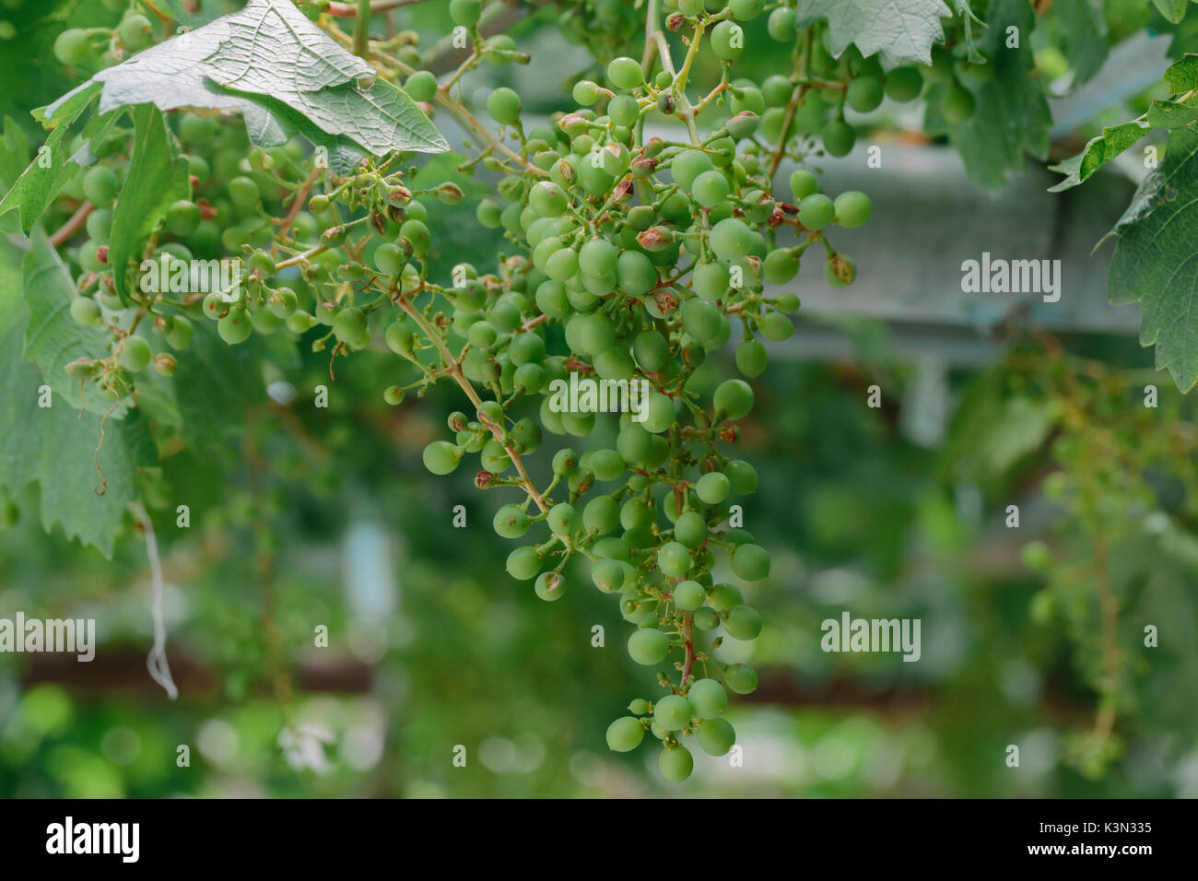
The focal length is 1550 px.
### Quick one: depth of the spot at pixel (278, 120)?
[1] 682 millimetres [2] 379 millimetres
2

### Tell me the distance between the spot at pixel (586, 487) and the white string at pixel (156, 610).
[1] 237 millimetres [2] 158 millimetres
2

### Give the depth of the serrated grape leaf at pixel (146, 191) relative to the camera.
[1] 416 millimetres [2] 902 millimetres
1

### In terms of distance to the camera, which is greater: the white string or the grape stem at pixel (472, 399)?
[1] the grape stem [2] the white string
2

